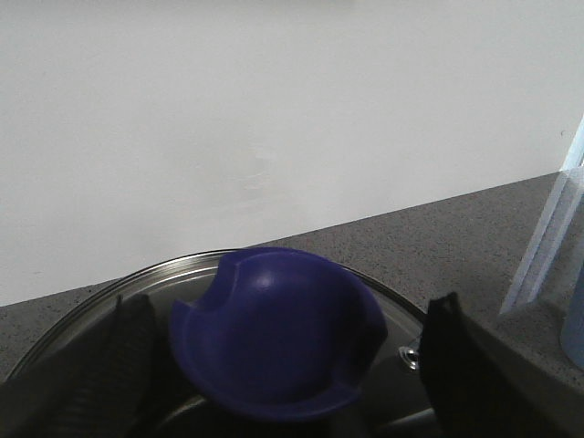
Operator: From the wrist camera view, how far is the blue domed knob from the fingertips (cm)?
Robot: 1.9 cm.
